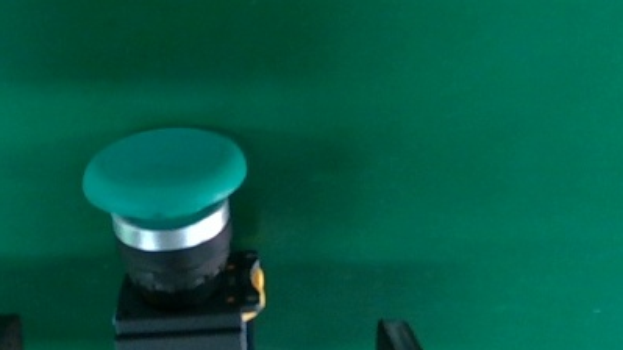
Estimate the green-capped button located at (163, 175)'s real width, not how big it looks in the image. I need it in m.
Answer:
Around 0.038 m
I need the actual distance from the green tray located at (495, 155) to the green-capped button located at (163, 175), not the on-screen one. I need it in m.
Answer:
Around 0.088 m
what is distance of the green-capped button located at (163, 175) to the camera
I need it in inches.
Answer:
Around 5.6 in
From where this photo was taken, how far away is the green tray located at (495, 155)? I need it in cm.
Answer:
Around 16.0 cm
